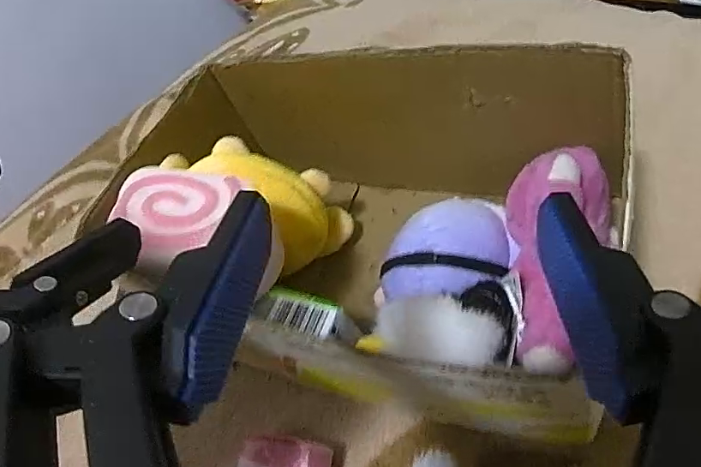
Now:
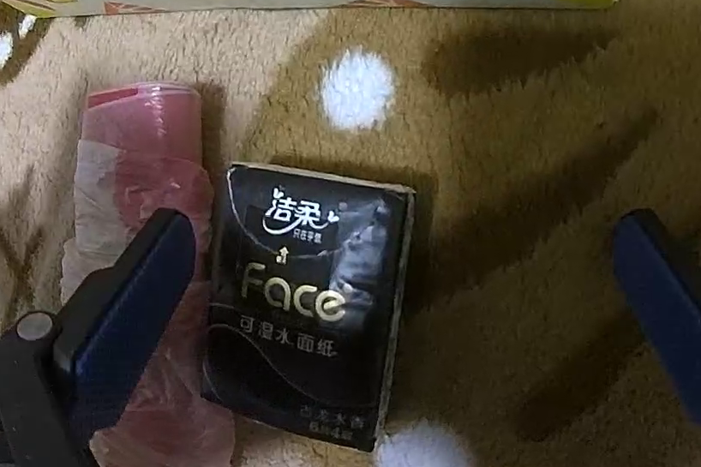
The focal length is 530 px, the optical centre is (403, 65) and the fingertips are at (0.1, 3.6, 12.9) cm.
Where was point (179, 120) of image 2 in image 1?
[321, 466]
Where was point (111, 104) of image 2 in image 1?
[272, 446]
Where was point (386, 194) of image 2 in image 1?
out of view
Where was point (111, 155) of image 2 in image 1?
out of view
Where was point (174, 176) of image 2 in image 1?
out of view
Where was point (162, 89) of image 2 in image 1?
[314, 447]
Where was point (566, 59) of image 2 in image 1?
out of view
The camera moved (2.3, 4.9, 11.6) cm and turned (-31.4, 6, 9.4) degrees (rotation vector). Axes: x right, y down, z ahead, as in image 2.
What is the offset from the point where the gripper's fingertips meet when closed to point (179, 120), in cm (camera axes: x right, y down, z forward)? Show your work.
In image 1: (321, 466)
Lens distortion: too large to triangulate
Depth ~ 13.8 cm
Right of the camera ~ -6.2 cm
Down from the camera ~ 1.5 cm
Offset = (right, down, depth) - fingertips = (-6.2, 1.5, 13.8) - (0.1, 3.6, 12.9) = (-6.3, -2.1, 0.9) cm
Would closing now pinch that exact spot? no
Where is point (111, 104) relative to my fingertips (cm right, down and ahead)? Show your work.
In image 1: (272, 446)
Lens distortion: too large to triangulate
Depth ~ 14.0 cm
Right of the camera ~ -8.7 cm
Down from the camera ~ 1.2 cm
Offset = (right, down, depth) - fingertips = (-8.7, 1.2, 14.0) - (0.1, 3.6, 12.9) = (-8.8, -2.4, 1.1) cm
Would closing now pinch that exact spot? no
